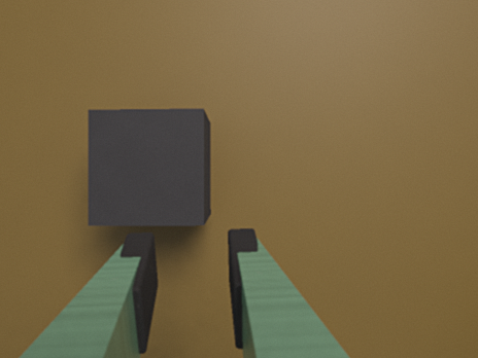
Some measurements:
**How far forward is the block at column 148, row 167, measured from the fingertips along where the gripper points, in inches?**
1.8 inches

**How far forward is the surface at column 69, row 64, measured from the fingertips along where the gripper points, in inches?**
4.3 inches

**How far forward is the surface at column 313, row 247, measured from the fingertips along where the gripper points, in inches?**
2.8 inches

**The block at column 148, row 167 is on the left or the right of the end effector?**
left

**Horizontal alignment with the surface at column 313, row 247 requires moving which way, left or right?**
right

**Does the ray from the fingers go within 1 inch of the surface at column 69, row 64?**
no

